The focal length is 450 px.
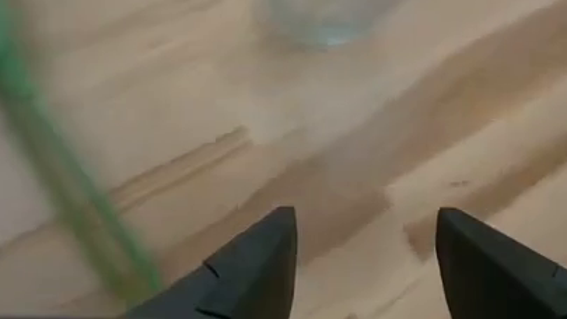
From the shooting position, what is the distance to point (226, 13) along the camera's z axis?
212 millimetres

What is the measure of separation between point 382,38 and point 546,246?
158mm

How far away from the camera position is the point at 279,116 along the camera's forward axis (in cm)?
21.8

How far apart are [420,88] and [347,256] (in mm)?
97

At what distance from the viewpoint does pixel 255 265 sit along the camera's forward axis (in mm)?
74

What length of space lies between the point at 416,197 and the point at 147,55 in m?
0.149

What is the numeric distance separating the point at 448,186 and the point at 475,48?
0.266 feet

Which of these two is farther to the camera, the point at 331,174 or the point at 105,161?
the point at 331,174

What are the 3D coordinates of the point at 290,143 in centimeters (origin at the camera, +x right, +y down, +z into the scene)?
(0.4, -0.8, 21.9)

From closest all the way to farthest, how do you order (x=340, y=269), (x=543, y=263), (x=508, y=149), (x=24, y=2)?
(x=543, y=263) < (x=24, y=2) < (x=340, y=269) < (x=508, y=149)

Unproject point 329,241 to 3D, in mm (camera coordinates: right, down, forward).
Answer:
(23, 40, 223)

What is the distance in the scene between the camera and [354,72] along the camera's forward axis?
228 mm

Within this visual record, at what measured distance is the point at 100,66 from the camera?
7.83 inches

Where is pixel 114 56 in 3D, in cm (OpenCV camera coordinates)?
(-7.2, -4.4, 20.0)

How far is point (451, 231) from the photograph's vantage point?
0.093 metres

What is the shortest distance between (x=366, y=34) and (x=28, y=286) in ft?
0.616

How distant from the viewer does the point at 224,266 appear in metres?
0.074

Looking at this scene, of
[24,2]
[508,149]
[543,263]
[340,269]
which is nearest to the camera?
[543,263]

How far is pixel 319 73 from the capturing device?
22.4cm

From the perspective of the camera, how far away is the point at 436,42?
24.1cm

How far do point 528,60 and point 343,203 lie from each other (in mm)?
146

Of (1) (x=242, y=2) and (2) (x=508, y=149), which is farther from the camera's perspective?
(2) (x=508, y=149)

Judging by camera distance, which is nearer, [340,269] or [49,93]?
[49,93]
